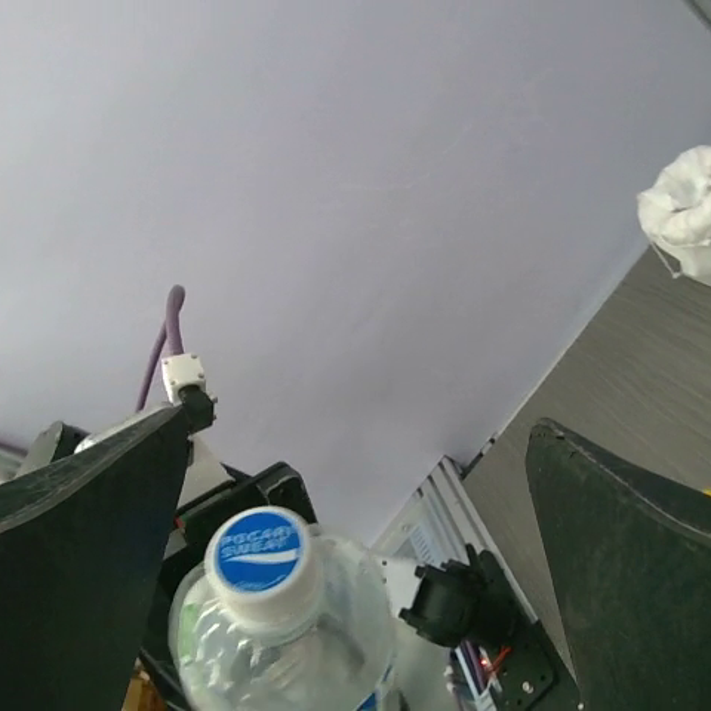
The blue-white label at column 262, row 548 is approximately 2 cm in width.
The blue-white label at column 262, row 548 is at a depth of 16 cm.
